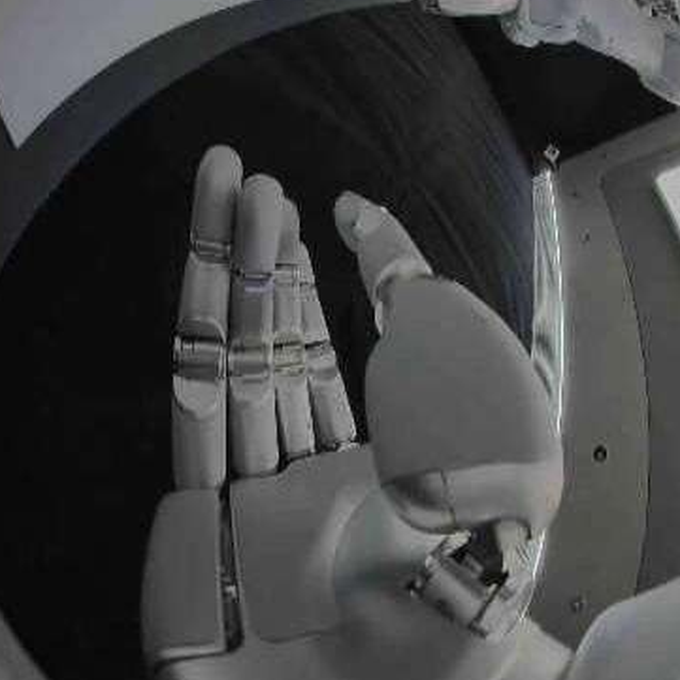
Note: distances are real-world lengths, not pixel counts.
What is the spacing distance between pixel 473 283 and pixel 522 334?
763 mm

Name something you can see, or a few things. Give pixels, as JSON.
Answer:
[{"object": "board", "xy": [102, 0]}]

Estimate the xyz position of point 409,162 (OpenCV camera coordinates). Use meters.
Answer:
(0.283, -0.578, 0.911)

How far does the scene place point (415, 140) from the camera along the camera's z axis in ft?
3.110

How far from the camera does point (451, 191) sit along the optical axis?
1076mm

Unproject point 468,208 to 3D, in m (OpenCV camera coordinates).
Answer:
(0.679, -0.550, 1.163)

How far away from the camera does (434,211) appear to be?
978 mm

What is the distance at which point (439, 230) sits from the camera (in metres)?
0.989

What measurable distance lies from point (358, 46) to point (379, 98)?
243 mm

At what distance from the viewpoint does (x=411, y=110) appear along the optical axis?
95.4cm

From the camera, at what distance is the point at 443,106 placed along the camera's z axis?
1.137 metres

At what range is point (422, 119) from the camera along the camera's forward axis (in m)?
0.996

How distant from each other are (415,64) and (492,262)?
101.9cm

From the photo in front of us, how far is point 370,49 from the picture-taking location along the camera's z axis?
0.827 metres
